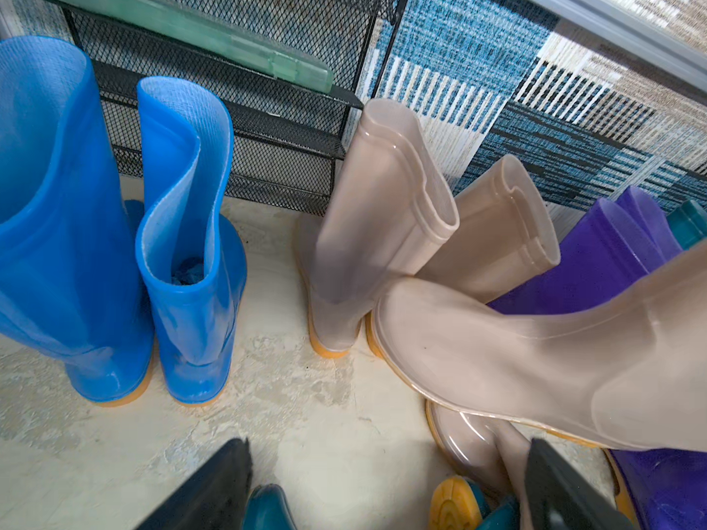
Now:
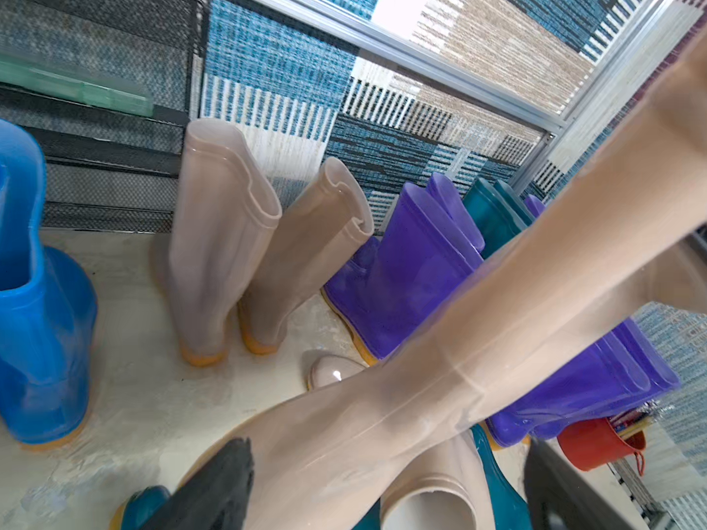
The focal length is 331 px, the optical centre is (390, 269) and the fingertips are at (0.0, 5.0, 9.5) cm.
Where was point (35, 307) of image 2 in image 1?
[207, 303]
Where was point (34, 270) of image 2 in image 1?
[210, 264]
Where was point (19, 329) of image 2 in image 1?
[187, 320]
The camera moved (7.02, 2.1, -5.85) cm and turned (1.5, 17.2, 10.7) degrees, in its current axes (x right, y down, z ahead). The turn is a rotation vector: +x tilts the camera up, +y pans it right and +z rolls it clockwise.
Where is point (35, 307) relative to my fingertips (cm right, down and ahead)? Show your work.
Same point in image 1: (207, 303)
Lens distortion: small
With the camera's turn undone = (207, 303) rotated by (-1.5, -17.2, -10.7) degrees = (59, 375)
Shift in y = 375 − 307 = 68 px
Pixels from centre = 375 − 269 = 106 px
Depth = (focal length × move down − pixels from centre × move ahead) / shift = (331 × 2.1 − 106 × (-5.85)) / 68 = (695.1 − (-620.1)) / 68 = 1315.2 / 68 = 19.3 cm
Right of the camera ≈ -20.8 cm
Down from the camera ≈ 2.1 cm
From the fingertips = (right, down, depth) − fingertips = (-20.8, 2.1, 19.3) − (0.0, 5.0, 9.5) = (-20.8, -2.9, 9.8) cm
Between the fingers? no
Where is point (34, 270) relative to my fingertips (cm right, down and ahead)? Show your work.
Same point in image 1: (210, 264)
Lens distortion: small
With the camera's turn undone = (210, 264) rotated by (-1.5, -17.2, -10.7) degrees = (55, 326)
Shift in y = 326 − 270 = 56 px
Pixels from centre = 326 − 269 = 57 px
Depth = (focal length × move down − pixels from centre × move ahead) / shift = (331 × 2.1 − 57 × (-5.85)) / 56 = (695.1 − (-333.45)) / 56 = 1028.55 / 56 = 18.4 cm
Right of the camera = (x − centre x) × depth / focal length = (34 − 390) × 18.4 / 331 = -19.8 cm
Down from the camera = (y − centre y) × depth / focal length = (270 − 269) × 18.4 / 331 = 0.1 cm
From the fingertips = (right, down, depth) − fingertips = (-19.8, 0.1, 18.4) − (0.0, 5.0, 9.5) = (-19.8, -4.9, 8.9) cm
Between the fingers? no
